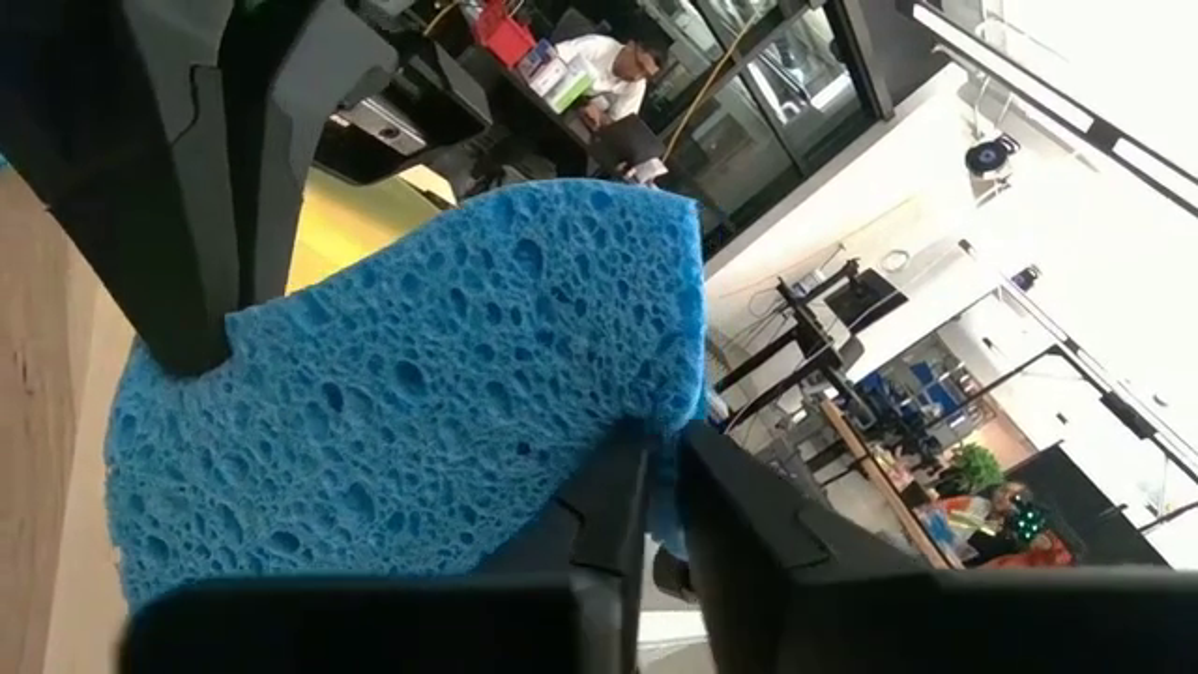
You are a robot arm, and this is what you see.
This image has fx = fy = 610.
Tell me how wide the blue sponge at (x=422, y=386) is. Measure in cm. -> 5.4 cm
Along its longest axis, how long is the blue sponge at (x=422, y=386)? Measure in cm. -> 11.0 cm
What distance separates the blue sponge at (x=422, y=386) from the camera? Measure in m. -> 0.104 m
